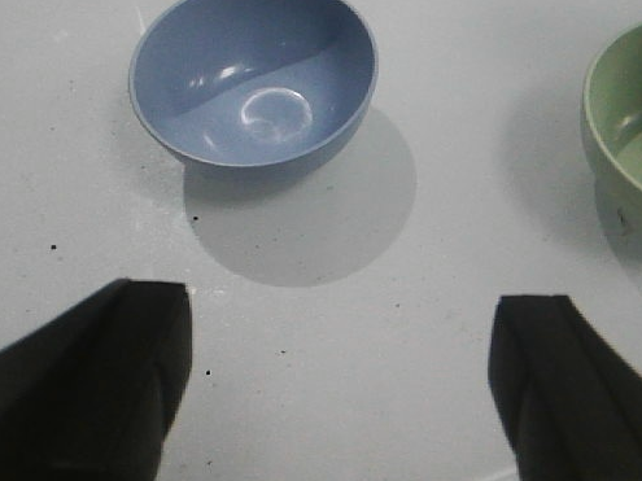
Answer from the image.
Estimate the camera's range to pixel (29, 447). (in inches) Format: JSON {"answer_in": 3.1}
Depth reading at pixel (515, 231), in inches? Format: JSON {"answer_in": 13.6}
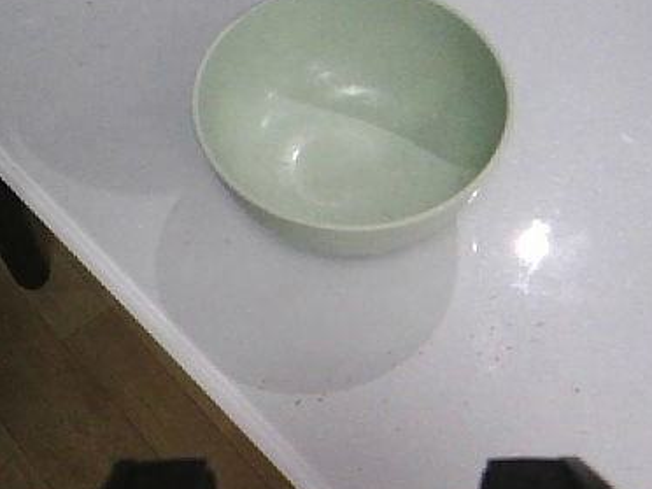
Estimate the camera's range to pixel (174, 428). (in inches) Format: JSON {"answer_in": 44.2}
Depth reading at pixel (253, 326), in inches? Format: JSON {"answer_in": 14.8}
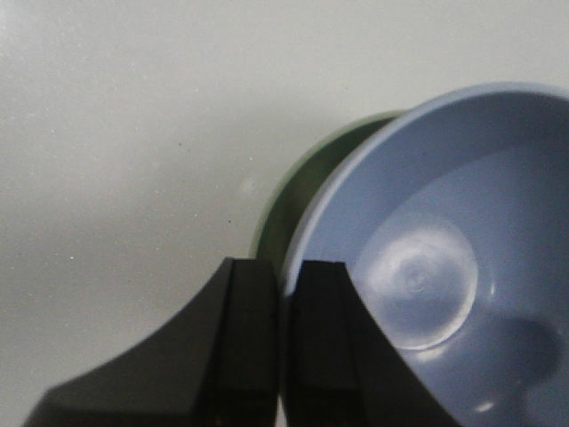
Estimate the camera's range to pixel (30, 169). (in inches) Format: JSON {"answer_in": 7.8}
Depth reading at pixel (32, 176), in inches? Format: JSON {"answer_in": 7.8}
